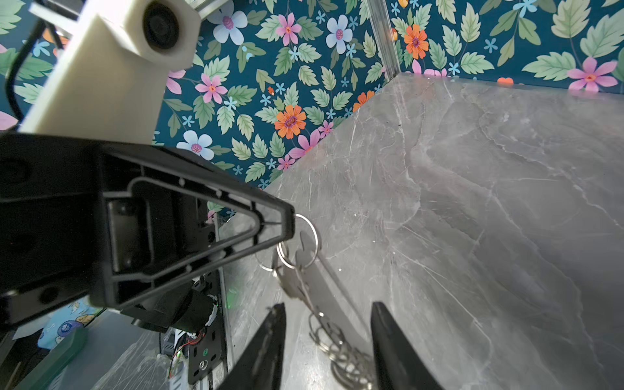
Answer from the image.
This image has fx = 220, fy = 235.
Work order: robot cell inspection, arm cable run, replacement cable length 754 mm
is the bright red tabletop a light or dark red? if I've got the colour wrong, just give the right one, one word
Grey
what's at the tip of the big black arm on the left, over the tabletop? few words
linked metal rings
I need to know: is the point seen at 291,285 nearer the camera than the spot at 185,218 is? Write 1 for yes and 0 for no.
0
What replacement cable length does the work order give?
The work order gives a replacement cable length of 754 mm.
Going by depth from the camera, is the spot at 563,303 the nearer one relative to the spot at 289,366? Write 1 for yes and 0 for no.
1
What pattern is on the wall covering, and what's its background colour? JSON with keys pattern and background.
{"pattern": "floral", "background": "dark teal"}
